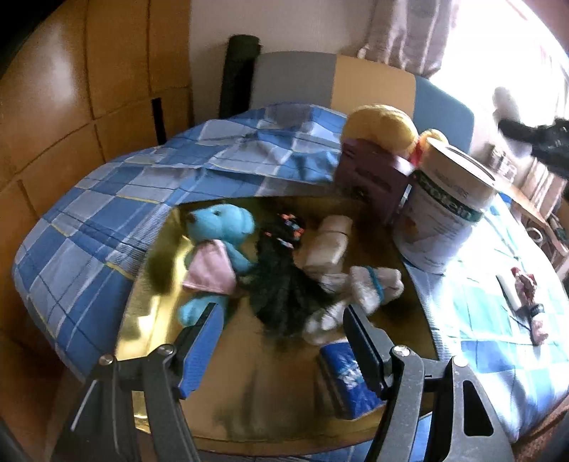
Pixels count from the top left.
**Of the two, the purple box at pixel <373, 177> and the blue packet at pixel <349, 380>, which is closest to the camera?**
blue packet

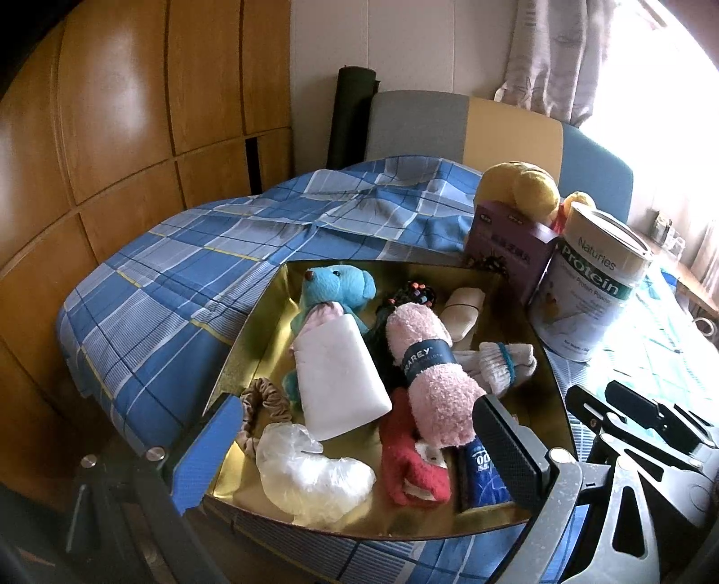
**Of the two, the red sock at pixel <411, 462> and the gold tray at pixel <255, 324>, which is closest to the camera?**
red sock

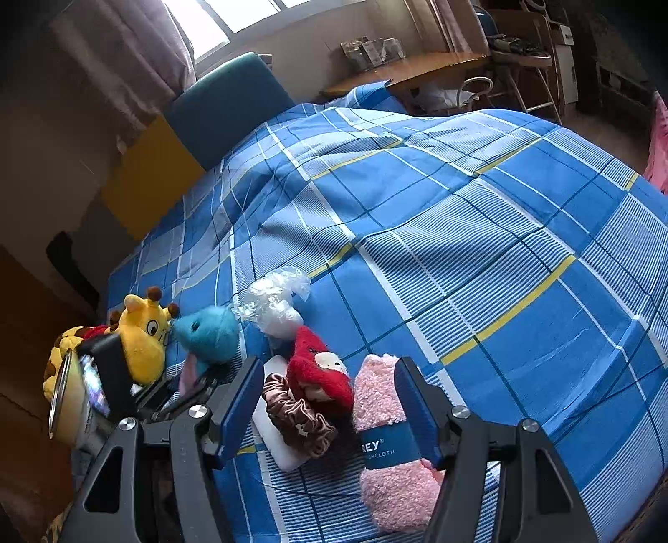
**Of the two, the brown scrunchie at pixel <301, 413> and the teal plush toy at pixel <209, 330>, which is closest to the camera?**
brown scrunchie

